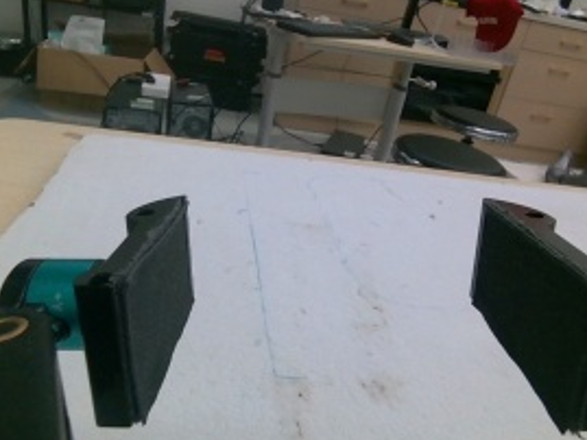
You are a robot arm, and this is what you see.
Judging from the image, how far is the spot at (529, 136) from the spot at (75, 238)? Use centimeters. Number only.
305.4
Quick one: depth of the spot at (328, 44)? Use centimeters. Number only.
139.7
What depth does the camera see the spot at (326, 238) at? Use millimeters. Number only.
329
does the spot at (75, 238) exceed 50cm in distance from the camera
no
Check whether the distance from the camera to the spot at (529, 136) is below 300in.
yes
